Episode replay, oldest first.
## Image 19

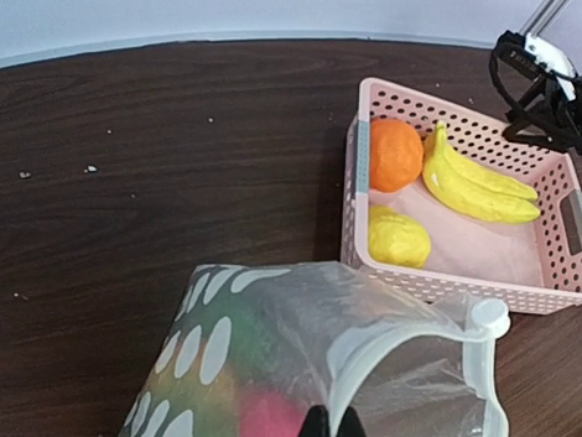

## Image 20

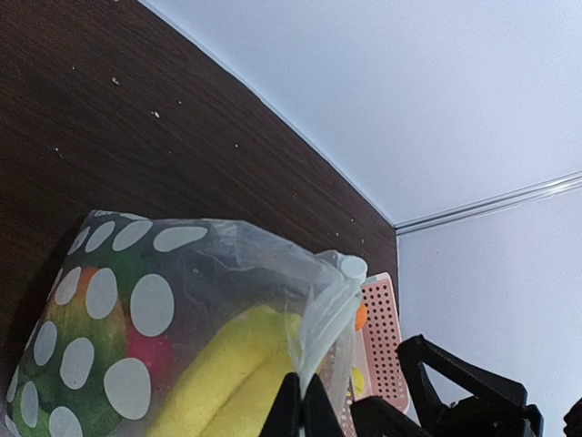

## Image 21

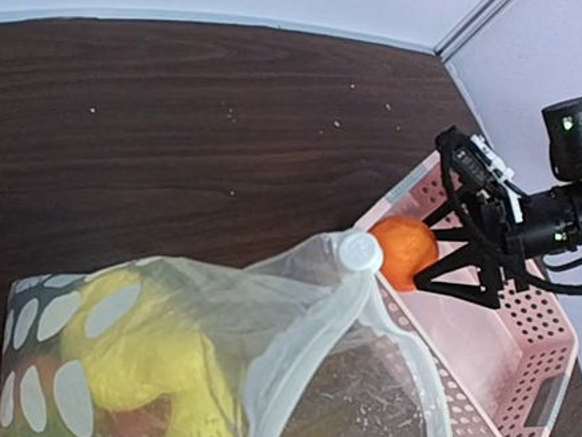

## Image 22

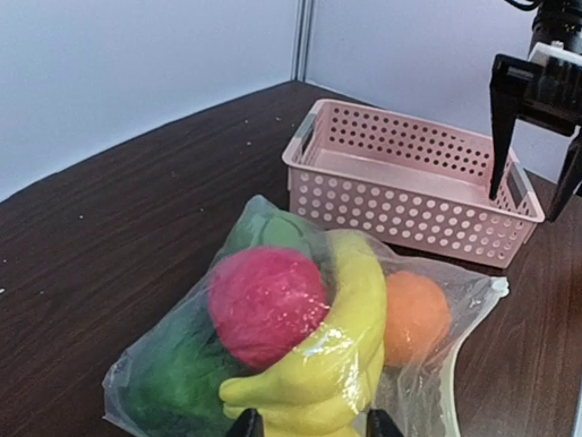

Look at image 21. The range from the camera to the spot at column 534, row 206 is 14.0 in.
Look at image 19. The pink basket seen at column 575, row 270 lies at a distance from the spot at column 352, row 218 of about 11.1 in.
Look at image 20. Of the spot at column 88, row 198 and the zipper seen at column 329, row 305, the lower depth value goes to the zipper seen at column 329, row 305.
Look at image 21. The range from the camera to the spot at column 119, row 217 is 13.9 in.
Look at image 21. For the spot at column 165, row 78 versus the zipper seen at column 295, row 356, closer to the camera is the zipper seen at column 295, row 356.
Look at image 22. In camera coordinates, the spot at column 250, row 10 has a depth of 27.5 in.
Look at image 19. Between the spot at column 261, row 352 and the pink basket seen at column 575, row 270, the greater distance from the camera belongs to the pink basket seen at column 575, row 270.
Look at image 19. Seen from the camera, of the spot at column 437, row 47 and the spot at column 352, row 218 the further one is the spot at column 437, row 47.
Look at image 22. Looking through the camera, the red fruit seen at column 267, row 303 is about 7.7 in away.
